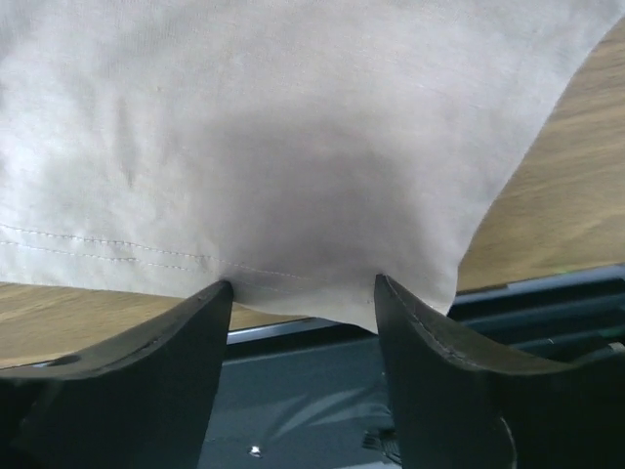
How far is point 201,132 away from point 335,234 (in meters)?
0.056

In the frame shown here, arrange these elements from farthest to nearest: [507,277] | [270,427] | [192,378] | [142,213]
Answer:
1. [270,427]
2. [507,277]
3. [142,213]
4. [192,378]

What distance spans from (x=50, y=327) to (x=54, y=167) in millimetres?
76

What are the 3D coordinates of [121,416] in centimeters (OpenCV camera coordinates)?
(-3.2, 3.0, 6.4)

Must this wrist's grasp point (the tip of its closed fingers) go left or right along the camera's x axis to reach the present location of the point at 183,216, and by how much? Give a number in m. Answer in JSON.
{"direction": "left", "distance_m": 0.039}

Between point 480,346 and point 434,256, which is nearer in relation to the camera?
point 480,346

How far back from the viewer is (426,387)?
0.251 feet

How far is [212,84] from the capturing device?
0.106m

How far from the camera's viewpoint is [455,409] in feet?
0.199

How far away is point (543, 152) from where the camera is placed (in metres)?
0.121

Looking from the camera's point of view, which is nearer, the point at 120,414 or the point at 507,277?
the point at 120,414

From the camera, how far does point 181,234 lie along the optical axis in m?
0.134

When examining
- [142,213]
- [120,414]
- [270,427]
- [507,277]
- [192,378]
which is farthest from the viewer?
[270,427]

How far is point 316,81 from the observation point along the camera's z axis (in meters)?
0.107

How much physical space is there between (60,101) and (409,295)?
11.6cm

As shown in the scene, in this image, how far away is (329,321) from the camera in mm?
163

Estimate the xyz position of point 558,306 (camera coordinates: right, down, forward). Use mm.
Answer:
(106, 30, 166)

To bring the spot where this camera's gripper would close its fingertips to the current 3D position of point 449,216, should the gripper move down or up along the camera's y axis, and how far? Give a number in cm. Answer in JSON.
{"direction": "up", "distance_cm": 2.6}

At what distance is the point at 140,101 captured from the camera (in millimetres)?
109

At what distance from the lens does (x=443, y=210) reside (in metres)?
0.133

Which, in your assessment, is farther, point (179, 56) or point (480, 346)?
point (179, 56)

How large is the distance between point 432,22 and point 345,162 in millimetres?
44

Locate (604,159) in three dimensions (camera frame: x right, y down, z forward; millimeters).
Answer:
(94, -25, 124)

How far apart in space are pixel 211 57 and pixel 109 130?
38 mm

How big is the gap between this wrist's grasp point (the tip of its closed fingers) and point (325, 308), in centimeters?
1.5

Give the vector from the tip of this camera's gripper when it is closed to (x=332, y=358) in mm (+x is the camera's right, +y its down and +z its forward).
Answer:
(13, 35, 25)

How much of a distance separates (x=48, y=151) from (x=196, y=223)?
0.157ft
